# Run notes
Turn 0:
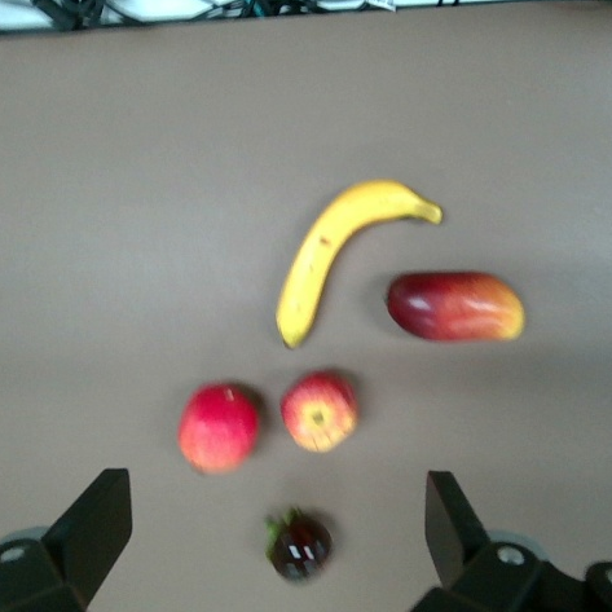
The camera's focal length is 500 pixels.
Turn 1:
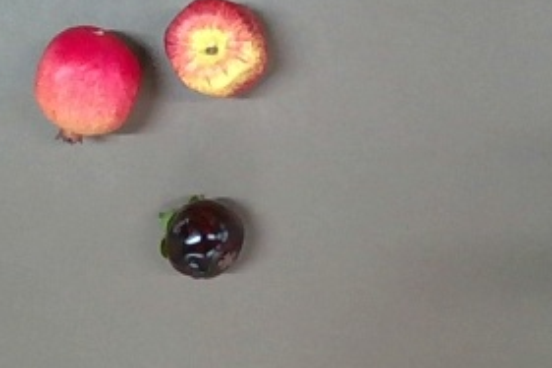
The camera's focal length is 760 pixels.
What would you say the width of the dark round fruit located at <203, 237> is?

59mm

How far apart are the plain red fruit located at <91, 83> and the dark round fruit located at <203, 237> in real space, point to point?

136mm

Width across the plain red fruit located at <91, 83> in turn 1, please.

72mm

